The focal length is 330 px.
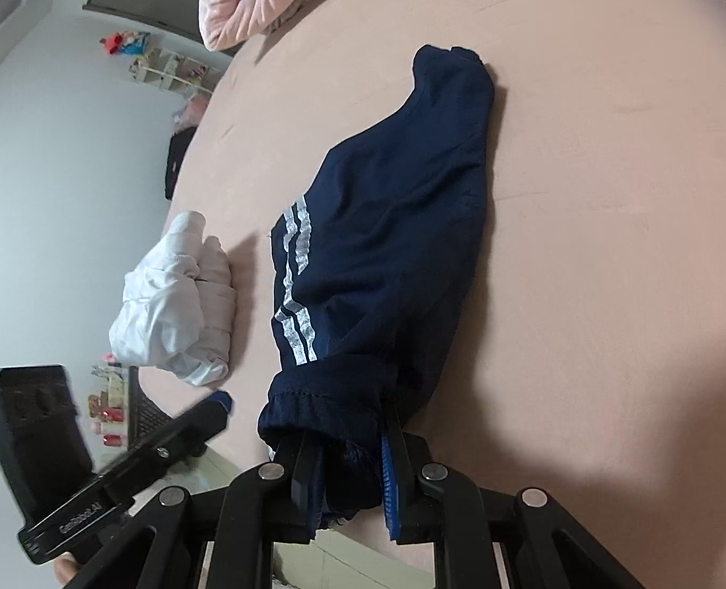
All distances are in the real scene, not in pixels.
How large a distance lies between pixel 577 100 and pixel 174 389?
60.4 cm

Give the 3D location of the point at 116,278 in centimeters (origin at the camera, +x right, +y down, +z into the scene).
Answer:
(-156.7, -14.4, 173.7)

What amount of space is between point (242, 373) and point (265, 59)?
74.4 centimetres

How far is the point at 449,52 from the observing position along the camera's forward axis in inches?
7.36

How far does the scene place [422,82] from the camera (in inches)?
7.73

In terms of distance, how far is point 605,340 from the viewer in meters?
0.12

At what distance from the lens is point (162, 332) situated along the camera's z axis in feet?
0.93

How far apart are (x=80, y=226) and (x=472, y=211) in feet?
7.71

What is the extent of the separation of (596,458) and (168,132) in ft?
8.87

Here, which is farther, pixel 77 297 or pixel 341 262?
pixel 77 297

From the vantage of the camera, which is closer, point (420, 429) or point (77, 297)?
point (420, 429)

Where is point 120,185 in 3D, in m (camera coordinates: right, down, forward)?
(-1.604, -0.777, 1.747)

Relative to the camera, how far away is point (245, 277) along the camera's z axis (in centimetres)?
35.5

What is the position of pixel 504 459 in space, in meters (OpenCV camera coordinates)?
(0.065, 0.074, 0.131)

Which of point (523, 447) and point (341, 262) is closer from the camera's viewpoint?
point (523, 447)

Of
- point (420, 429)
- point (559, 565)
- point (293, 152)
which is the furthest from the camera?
point (293, 152)

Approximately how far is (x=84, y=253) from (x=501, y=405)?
2345 mm

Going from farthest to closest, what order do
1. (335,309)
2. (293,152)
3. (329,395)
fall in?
1. (293,152)
2. (335,309)
3. (329,395)

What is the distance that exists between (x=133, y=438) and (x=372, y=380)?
1.79 metres

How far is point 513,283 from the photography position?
152 mm

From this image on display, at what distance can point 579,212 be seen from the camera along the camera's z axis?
0.13m

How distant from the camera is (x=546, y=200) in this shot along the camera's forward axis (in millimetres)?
148

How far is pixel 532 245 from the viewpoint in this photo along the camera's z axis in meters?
0.15
